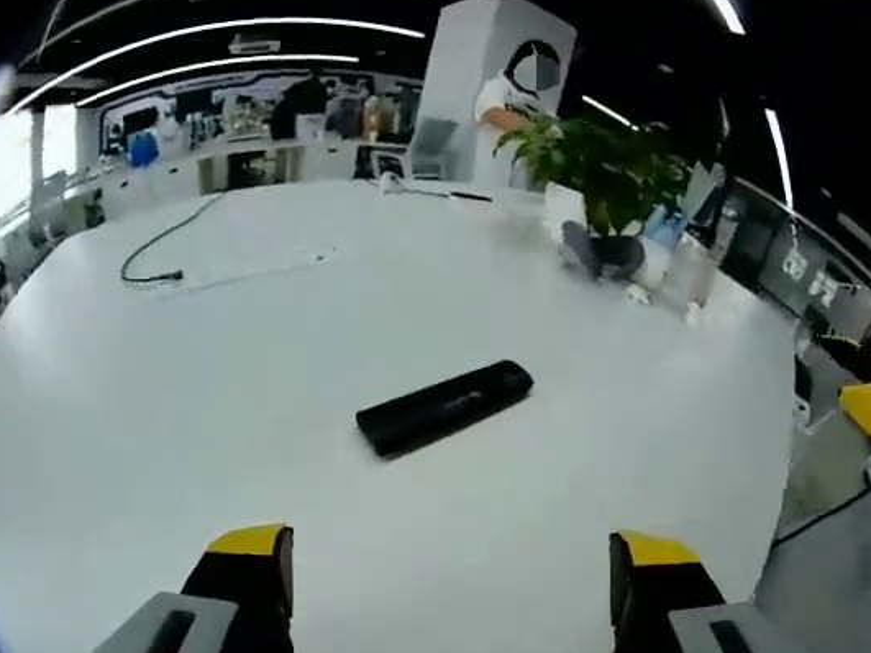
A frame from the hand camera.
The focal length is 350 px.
the slim black rectangular remote control width estimate:
1.5 inches
direct distance the slim black rectangular remote control located at [445, 407]–the broad white counter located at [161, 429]:
8.7 inches
